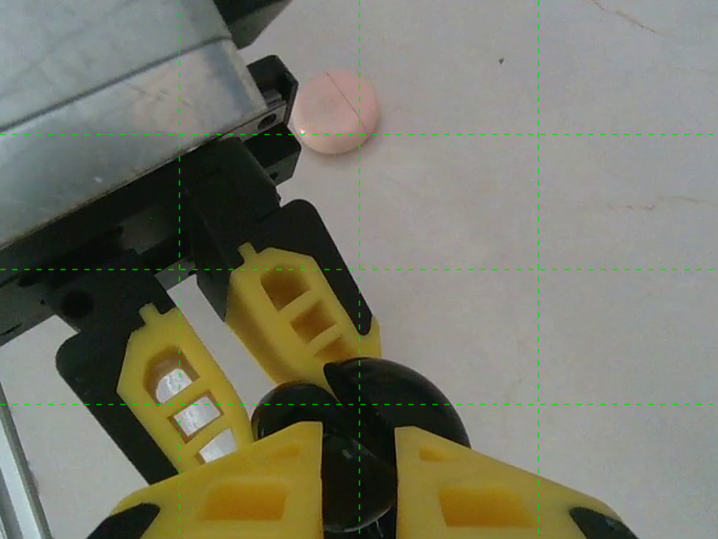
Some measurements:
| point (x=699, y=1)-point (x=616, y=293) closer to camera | point (x=616, y=293) |
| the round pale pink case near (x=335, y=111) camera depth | 0.278 m |
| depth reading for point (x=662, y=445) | 0.224 m |
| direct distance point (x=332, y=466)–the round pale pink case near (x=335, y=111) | 0.221 m |
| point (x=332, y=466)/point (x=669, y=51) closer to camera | point (x=332, y=466) |
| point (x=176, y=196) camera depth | 0.110 m |
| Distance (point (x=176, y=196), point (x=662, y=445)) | 0.230 m |
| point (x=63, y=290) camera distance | 0.101 m |
